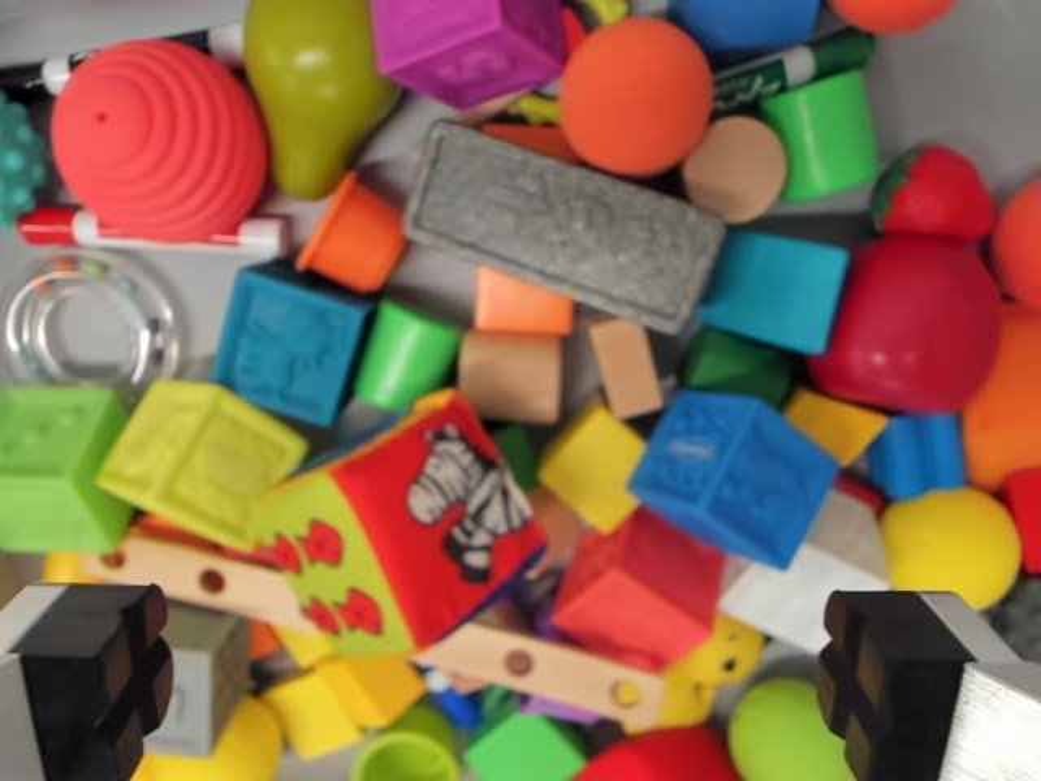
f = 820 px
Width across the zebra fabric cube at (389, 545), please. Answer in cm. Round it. about 7 cm
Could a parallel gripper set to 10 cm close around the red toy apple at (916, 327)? yes
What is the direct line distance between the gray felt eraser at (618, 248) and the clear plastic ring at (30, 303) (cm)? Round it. about 28 cm
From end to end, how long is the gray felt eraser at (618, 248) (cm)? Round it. about 13 cm
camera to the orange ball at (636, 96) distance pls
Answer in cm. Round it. about 31 cm
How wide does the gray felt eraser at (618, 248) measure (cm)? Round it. about 5 cm
